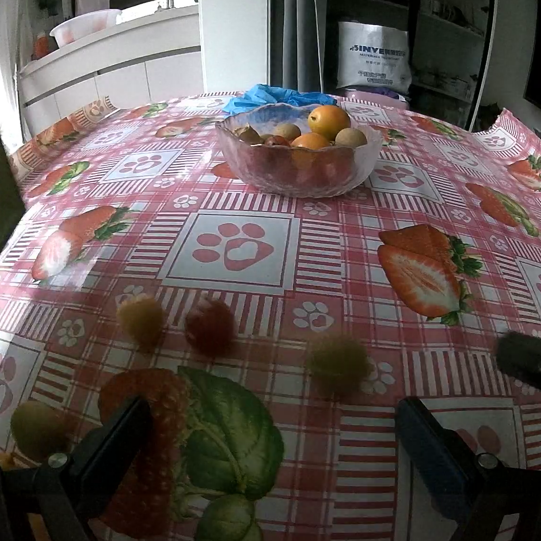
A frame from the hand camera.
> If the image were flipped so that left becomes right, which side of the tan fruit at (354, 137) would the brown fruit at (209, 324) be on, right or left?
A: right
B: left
A
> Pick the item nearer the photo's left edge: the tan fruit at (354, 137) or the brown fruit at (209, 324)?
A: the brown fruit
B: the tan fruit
A
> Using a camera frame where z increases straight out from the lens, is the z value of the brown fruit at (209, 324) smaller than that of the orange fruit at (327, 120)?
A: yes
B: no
A
